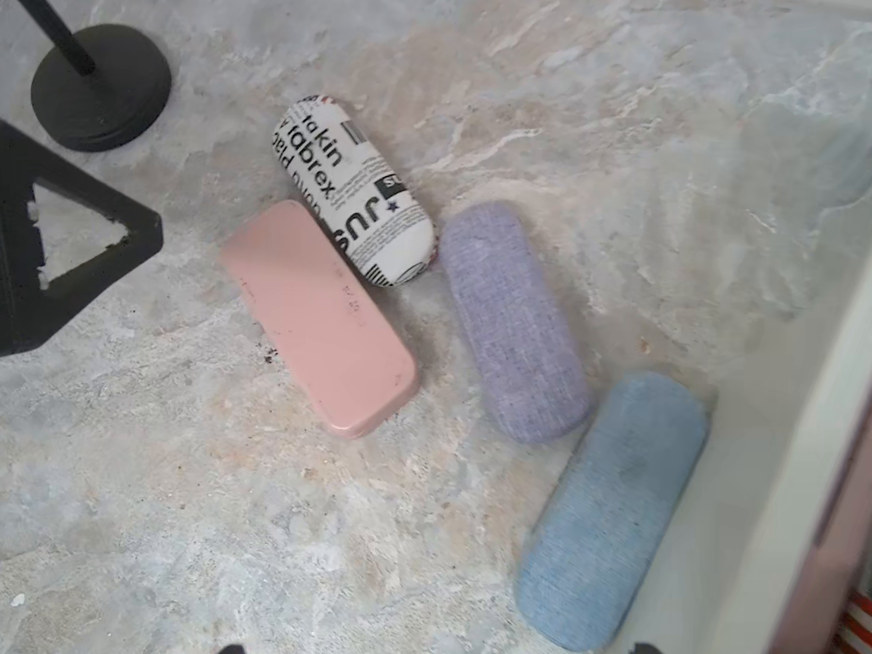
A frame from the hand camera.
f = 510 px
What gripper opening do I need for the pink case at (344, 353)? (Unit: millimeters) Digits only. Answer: 69
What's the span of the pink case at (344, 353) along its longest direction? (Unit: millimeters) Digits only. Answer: 169
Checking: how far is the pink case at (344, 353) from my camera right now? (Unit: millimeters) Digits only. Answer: 336
